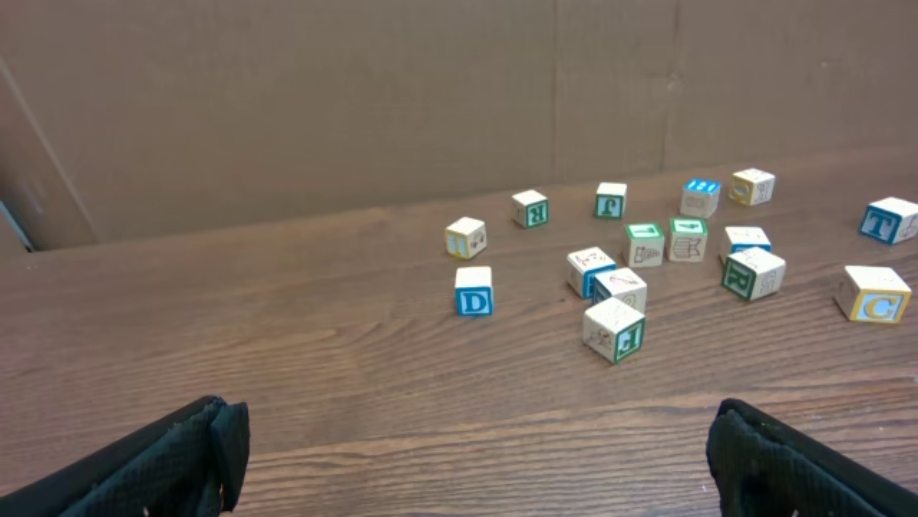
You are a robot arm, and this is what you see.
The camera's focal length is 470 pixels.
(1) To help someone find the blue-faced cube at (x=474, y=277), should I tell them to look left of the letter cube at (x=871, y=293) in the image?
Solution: yes
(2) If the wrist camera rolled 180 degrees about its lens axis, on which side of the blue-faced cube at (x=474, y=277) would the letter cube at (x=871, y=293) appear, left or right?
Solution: left
